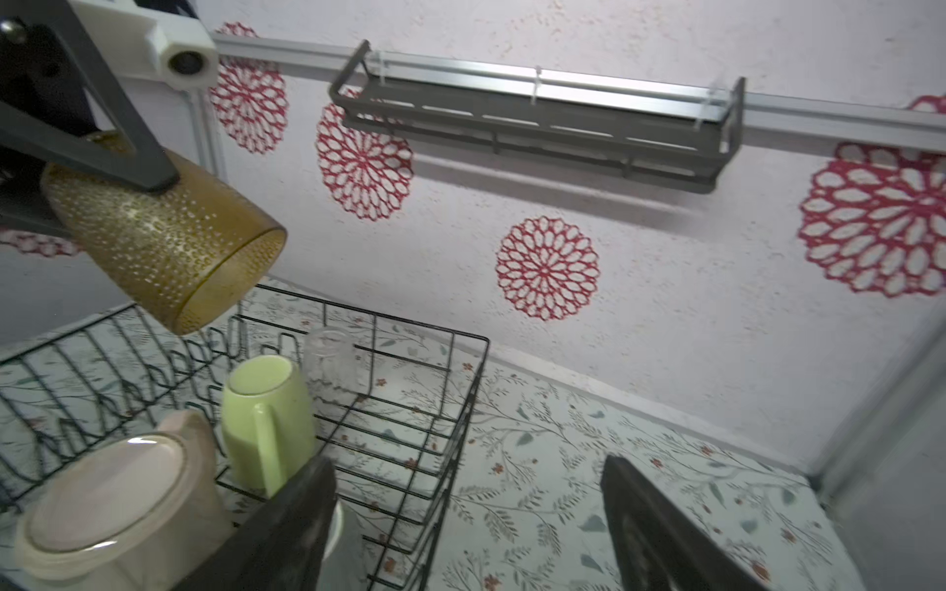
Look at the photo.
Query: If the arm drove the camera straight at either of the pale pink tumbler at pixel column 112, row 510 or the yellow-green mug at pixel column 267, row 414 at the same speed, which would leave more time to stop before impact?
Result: the yellow-green mug
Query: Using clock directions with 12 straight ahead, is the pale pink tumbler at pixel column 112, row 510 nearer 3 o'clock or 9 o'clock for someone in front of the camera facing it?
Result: 3 o'clock
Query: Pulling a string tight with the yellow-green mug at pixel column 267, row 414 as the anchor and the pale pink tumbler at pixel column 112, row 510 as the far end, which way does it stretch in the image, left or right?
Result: left
